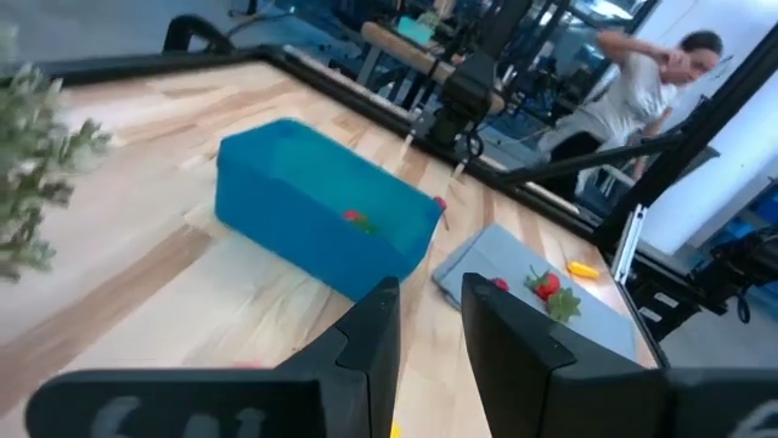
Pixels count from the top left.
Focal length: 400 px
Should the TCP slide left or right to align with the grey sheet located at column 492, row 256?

Right.

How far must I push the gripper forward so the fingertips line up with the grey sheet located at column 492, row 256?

36.7 cm.

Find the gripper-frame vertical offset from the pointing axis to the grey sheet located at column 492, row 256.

Down: 15.8 cm.

